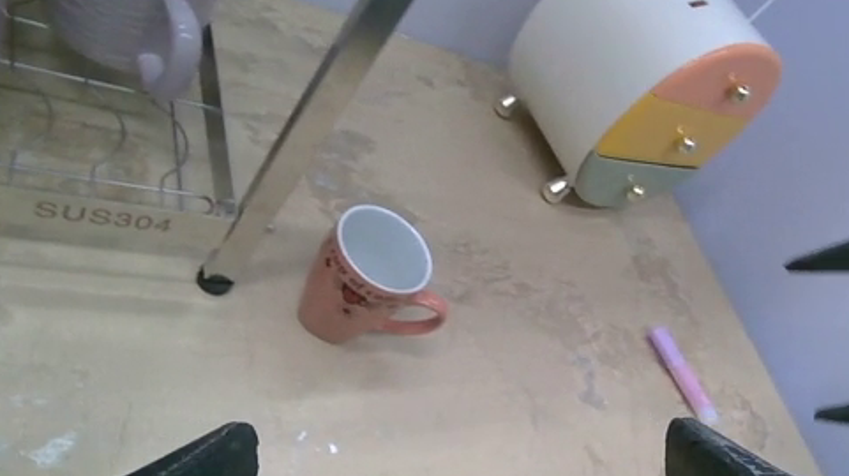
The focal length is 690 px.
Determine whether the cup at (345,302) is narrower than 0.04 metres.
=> no
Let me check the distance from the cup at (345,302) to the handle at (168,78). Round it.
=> 0.17 metres
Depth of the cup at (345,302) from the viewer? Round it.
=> 0.44 metres
